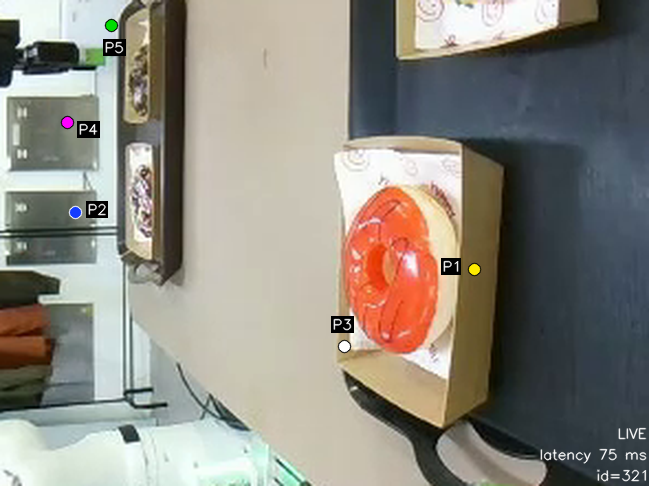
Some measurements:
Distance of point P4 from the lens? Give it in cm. It's about 422.5 cm away.
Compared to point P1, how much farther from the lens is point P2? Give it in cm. Approximately 385.5 cm.
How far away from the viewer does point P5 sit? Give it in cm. Estimated at 429.3 cm.
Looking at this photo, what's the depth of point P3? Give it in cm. Close to 51.3 cm.
